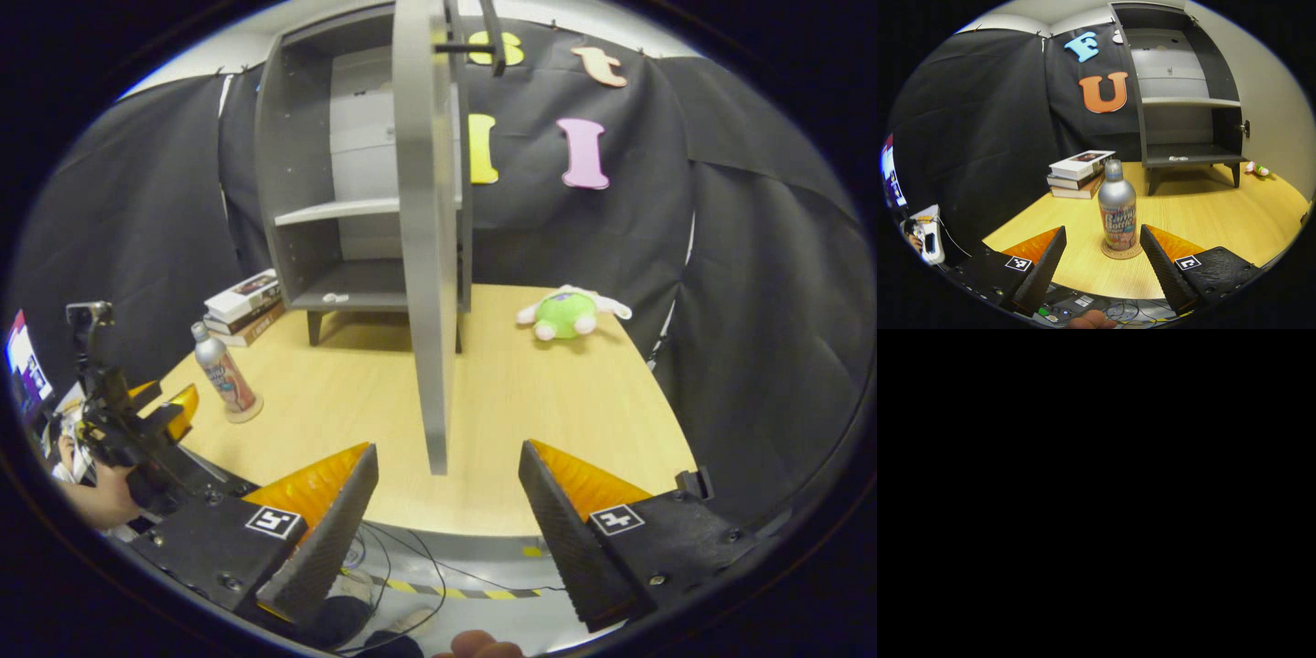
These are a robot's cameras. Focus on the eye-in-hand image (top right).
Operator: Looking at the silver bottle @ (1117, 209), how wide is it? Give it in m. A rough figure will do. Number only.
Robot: 0.06
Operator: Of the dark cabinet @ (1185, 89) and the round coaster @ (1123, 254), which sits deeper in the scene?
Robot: dark cabinet
